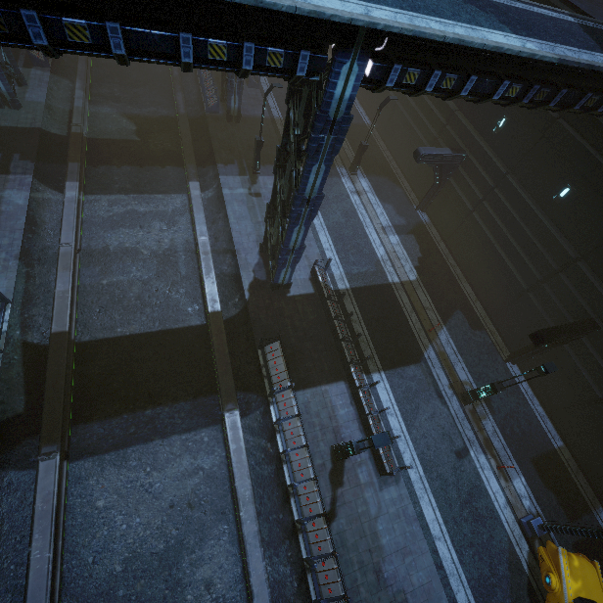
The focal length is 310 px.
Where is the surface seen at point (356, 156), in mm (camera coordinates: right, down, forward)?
(4048, -10597, 22636)

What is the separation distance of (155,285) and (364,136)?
21.4m

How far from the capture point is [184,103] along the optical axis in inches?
951

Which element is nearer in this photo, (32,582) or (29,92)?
(32,582)

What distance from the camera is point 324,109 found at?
346 inches

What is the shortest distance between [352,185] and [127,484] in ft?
71.9

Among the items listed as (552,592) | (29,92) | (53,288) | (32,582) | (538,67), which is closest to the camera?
(538,67)

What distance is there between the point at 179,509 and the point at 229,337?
293 inches

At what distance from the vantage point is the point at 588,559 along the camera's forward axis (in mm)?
12580

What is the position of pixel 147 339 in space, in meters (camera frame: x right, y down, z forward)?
(-7.50, 1.83, 15.37)

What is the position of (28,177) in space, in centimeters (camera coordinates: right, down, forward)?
(-1486, -677, 1716)

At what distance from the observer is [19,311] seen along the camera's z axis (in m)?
14.0

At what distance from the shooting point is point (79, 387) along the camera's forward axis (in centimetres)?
1372

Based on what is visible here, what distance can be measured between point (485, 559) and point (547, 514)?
4111 millimetres

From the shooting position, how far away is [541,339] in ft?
43.2

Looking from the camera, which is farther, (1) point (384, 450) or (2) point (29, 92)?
(2) point (29, 92)

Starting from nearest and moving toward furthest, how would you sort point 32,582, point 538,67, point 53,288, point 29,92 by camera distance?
point 538,67 < point 32,582 < point 53,288 < point 29,92

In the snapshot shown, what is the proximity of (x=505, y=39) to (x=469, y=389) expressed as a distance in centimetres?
1487

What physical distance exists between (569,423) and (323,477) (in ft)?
43.7

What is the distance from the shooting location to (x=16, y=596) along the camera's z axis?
33.7 feet

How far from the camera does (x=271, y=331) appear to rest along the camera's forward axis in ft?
52.0

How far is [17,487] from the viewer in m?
11.5
